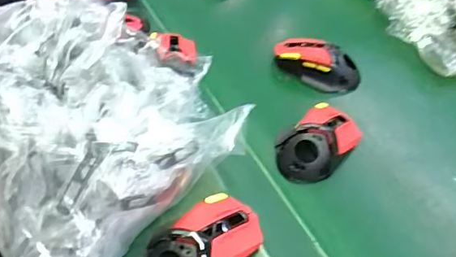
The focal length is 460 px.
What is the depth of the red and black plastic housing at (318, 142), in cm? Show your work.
Opposite edges: (284, 177), (347, 114)
Physical size ~ 10.3 cm
Apparent size = sqrt((347 - 284)**2 + (177 - 114)**2) = 89 px
Depth = focal length * physical size / apparent size = 460 * 10.3 / 89 = 53.2 cm
